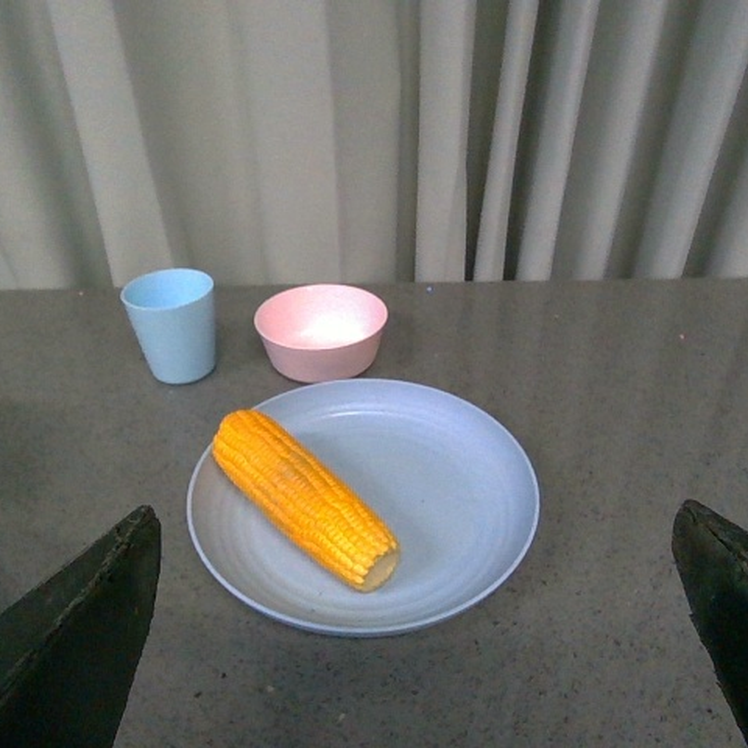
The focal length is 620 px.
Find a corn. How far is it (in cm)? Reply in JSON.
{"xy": [317, 510], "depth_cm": 36.4}
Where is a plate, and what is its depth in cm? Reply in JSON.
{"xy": [427, 458], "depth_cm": 45.7}
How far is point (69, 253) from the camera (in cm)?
72.1
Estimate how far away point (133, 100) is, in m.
0.605
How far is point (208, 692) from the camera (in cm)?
31.6
